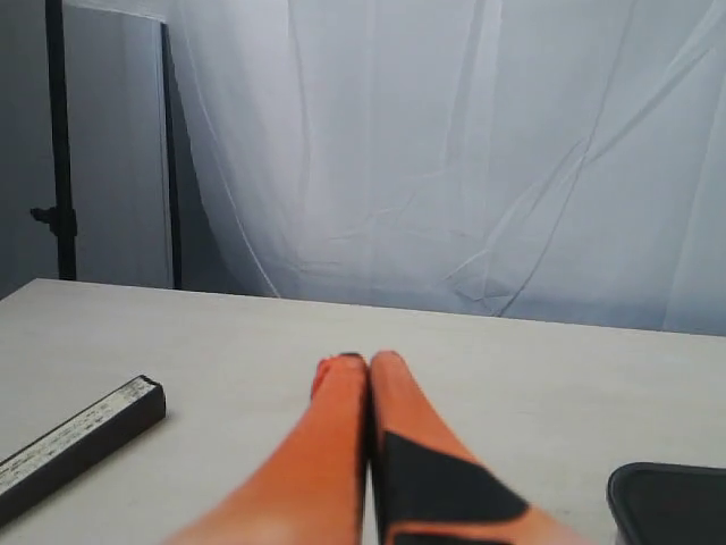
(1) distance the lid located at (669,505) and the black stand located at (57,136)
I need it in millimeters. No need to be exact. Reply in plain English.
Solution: The lid located at (669,505) and the black stand located at (57,136) are 726mm apart.
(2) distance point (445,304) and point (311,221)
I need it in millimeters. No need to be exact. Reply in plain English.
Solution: Point (445,304) and point (311,221) are 208mm apart.
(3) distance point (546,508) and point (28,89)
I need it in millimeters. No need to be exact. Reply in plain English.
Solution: Point (546,508) and point (28,89) are 761mm apart.
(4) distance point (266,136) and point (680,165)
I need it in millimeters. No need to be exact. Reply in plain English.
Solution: Point (266,136) and point (680,165) are 502mm apart.
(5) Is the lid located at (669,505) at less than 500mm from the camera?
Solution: yes
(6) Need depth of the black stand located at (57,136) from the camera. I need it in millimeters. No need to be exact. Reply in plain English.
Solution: The black stand located at (57,136) lies at roughly 696mm from the camera.
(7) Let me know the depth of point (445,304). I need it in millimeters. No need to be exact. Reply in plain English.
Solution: From the viewpoint of this photo, point (445,304) is 741mm away.
